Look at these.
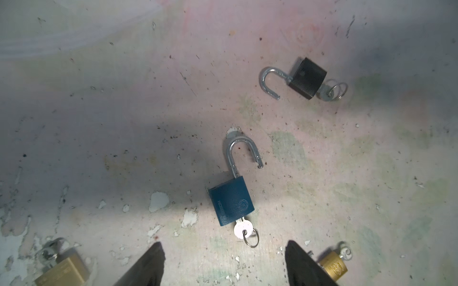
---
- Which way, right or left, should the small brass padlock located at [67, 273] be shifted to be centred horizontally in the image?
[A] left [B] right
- [B]
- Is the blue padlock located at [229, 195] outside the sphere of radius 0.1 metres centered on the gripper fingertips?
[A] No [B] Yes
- [A]
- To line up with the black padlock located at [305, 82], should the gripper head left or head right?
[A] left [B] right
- [B]
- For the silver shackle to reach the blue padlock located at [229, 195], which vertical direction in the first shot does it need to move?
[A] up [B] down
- [B]
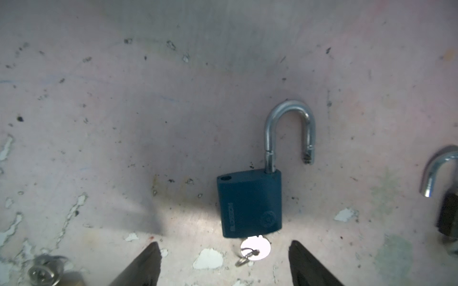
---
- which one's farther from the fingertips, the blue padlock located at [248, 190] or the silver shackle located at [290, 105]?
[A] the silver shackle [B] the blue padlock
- [A]
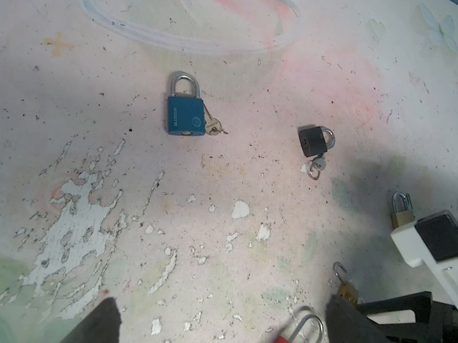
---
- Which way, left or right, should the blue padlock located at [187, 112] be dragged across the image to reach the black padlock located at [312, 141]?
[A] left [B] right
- [B]
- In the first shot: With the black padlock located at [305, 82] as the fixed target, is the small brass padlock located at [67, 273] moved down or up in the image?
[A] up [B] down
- [A]
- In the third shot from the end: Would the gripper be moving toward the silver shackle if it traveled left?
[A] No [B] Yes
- [A]
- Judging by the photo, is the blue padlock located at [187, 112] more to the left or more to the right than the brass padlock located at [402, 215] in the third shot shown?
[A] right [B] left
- [B]
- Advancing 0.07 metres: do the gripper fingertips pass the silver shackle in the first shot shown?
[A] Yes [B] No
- [B]
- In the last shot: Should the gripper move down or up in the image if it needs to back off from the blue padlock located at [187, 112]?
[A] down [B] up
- [A]
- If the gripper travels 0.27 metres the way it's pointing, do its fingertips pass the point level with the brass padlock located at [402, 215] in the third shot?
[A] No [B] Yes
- [B]
